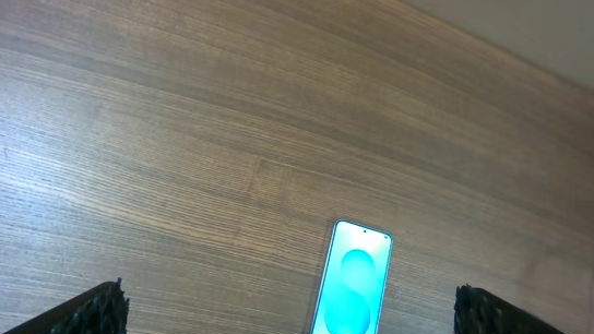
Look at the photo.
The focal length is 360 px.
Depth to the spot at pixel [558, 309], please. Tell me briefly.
The spot at pixel [558, 309] lies at roughly 0.448 m from the camera.

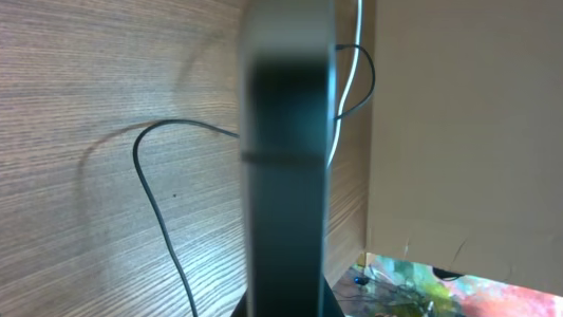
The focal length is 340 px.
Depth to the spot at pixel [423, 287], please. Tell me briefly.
The spot at pixel [423, 287] lies at roughly 2.264 m from the camera.

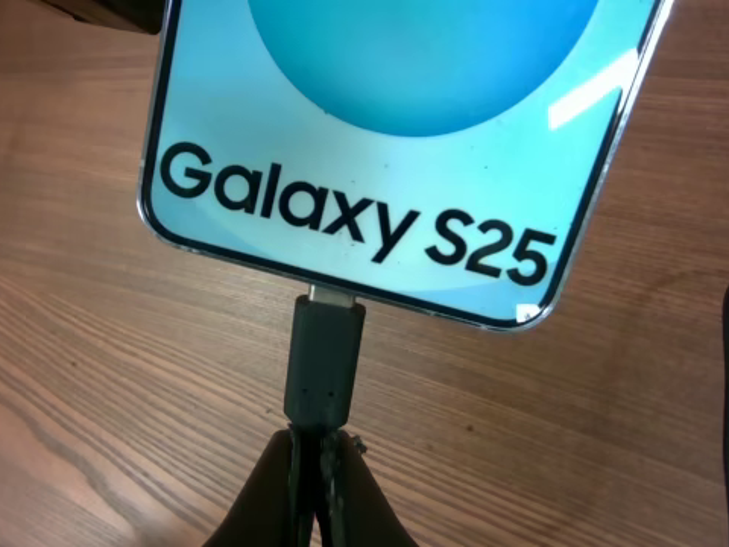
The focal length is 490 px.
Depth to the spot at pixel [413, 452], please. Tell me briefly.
The spot at pixel [413, 452] lies at roughly 0.323 m from the camera.

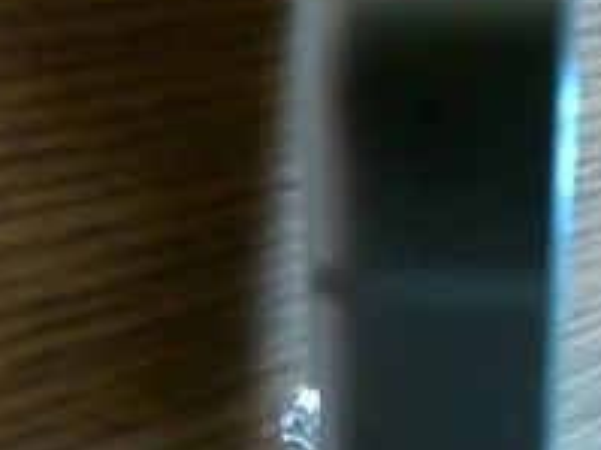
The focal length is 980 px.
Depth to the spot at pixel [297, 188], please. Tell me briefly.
The spot at pixel [297, 188] lies at roughly 0.106 m from the camera.

